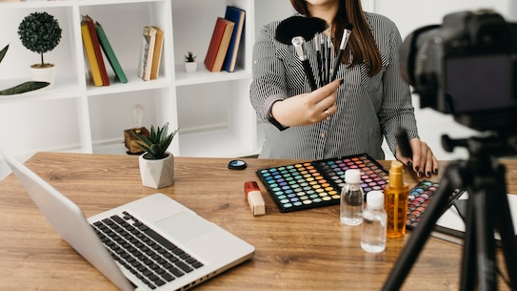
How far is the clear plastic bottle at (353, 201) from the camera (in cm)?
126.7
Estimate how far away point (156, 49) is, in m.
3.066
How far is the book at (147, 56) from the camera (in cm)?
307.8
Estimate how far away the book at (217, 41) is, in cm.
322.3
